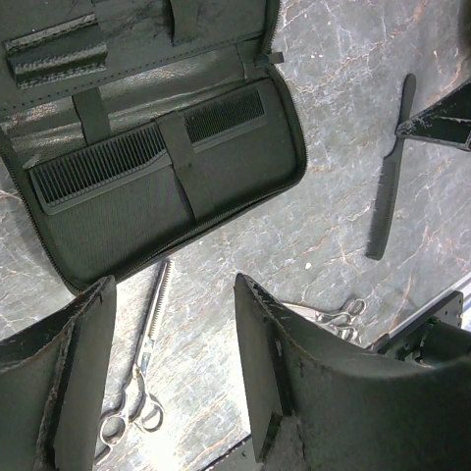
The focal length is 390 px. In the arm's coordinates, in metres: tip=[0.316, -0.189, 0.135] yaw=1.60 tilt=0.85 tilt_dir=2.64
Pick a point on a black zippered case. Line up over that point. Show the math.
Black zippered case: pixel (139, 118)
Going straight down, the gripper lands at: (86, 239)
Offset right in the image ≈ 0.039 m
Offset up in the image ≈ 0.078 m
Image right, in the arm's axes = (cos(yaw), sin(yaw)) = (cos(1.60), sin(1.60)) = (-0.029, 1.000)
Image up, in the arm's axes = (-sin(yaw), cos(yaw)) = (-1.000, -0.029)
Move = offset right * image right + offset up * image up = 0.039 * (-0.029, 1.000) + 0.078 * (-1.000, -0.029) = (-0.079, 0.037) m
Target = tip + move = (0.316, -0.189) + (-0.079, 0.037) = (0.237, -0.152) m
Distance to move = sqrt((-0.079)^2 + 0.037^2) = 0.087 m
Lined up to begin with (within 0.02 m)? 0.087 >= 0.02, so no
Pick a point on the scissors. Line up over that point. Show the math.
Scissors: pixel (148, 402)
Going straight down, the gripper lands at: (86, 239)
Offset right in the image ≈ 0.051 m
Offset up in the image ≈ -0.143 m
Image right, in the arm's axes = (cos(yaw), sin(yaw)) = (cos(1.60), sin(1.60)) = (-0.029, 1.000)
Image up, in the arm's axes = (-sin(yaw), cos(yaw)) = (-1.000, -0.029)
Move = offset right * image right + offset up * image up = 0.051 * (-0.029, 1.000) + (-0.143) * (-1.000, -0.029) = (0.142, 0.055) m
Target = tip + move = (0.316, -0.189) + (0.142, 0.055) = (0.458, -0.134) m
Distance to move = sqrt(0.142^2 + 0.055^2) = 0.152 m
Lined up to begin with (within 0.02 m)? 0.152 >= 0.02, so no
